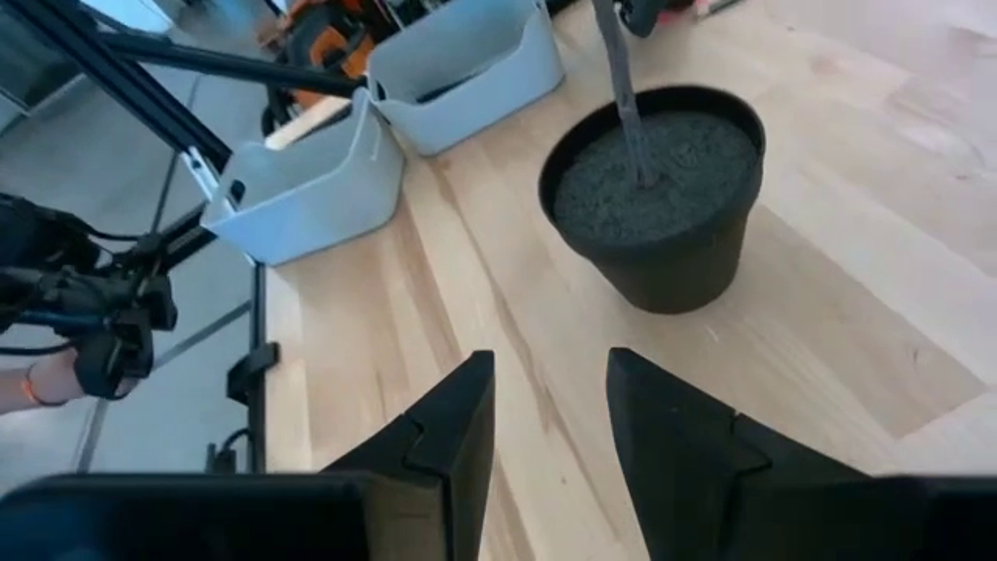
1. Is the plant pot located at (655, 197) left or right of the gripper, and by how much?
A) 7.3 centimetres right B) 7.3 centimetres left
A
